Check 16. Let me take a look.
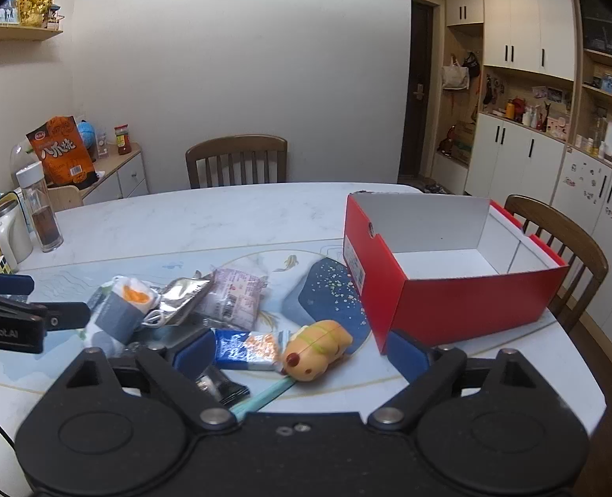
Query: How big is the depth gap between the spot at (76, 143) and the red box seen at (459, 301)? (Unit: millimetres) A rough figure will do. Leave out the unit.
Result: 343
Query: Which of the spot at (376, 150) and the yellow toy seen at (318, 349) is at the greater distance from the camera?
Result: spot at (376, 150)
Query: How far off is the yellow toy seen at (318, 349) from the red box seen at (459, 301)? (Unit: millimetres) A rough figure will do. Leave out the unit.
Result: 156
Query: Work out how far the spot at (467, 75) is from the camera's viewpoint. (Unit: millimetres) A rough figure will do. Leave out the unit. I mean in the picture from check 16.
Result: 2315
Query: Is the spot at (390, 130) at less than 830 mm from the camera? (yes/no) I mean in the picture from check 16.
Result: No
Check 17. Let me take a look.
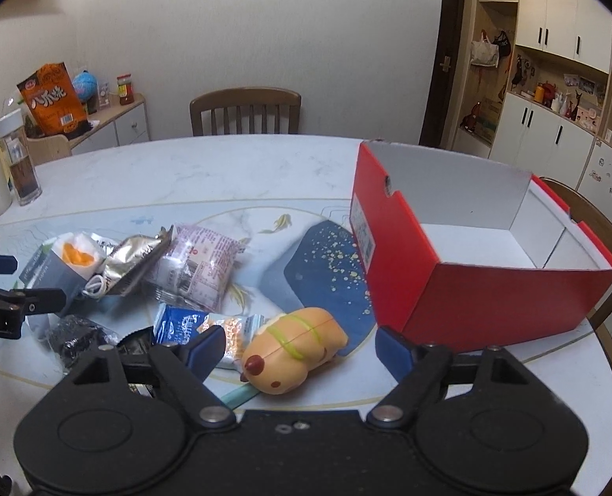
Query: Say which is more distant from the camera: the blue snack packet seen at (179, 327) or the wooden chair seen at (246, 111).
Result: wooden chair
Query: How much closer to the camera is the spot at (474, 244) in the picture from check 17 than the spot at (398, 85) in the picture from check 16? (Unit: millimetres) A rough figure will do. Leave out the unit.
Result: 873
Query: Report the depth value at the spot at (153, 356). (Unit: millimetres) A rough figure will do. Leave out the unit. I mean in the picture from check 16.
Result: 78
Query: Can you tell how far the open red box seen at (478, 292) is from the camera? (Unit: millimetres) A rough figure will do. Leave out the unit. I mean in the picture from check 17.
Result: 169
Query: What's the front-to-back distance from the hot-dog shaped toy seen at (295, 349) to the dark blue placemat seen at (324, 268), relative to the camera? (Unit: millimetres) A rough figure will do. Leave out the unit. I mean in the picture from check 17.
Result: 128
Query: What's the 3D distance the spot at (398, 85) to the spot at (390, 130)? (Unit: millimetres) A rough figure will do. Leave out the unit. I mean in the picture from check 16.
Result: 244
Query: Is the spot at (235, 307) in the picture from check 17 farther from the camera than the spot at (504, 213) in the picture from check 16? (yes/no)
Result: No
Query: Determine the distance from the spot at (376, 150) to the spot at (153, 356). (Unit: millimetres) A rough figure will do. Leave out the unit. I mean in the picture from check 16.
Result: 1482
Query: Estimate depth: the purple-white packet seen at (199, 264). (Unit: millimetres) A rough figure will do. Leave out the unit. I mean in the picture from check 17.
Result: 242
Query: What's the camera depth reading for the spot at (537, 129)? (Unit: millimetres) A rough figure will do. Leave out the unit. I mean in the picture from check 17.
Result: 1543
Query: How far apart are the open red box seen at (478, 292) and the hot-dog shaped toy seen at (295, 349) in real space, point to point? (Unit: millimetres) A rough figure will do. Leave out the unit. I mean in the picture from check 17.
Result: 126
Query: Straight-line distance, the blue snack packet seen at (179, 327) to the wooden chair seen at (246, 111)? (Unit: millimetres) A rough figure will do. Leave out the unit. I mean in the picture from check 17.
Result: 1128
